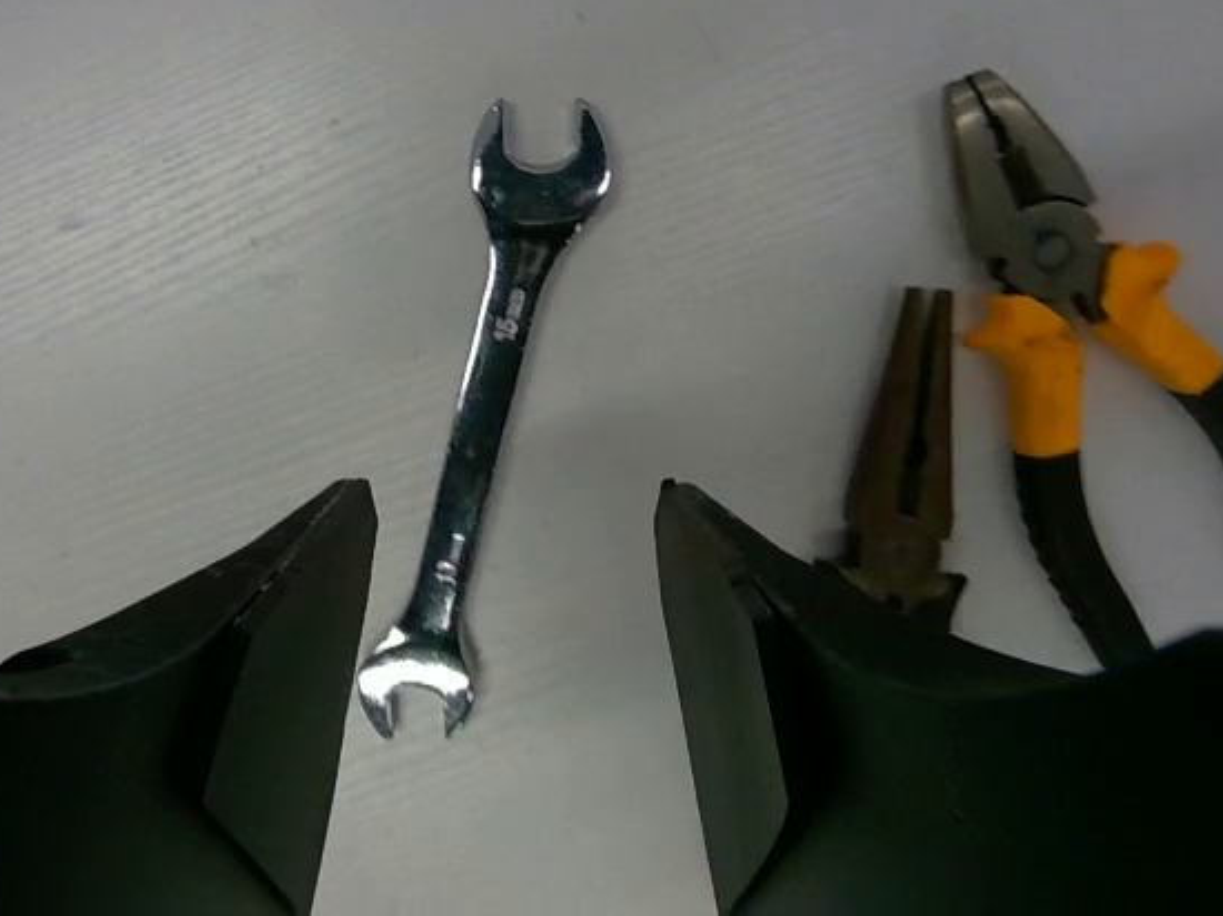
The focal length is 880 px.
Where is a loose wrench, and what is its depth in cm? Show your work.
Location: (492, 405)
Opposite edges: (426, 687), (540, 168)
Span in the image = √((540 - 426)² + (687 - 168)²) = 531 px
Real span ≈ 12.6 cm
Depth = focal length × real span / span in the image = 880 × 12.6 / 531 = 20.9 cm
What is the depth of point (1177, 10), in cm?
18.3
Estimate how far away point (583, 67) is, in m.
0.19
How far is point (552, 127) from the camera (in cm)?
19.2
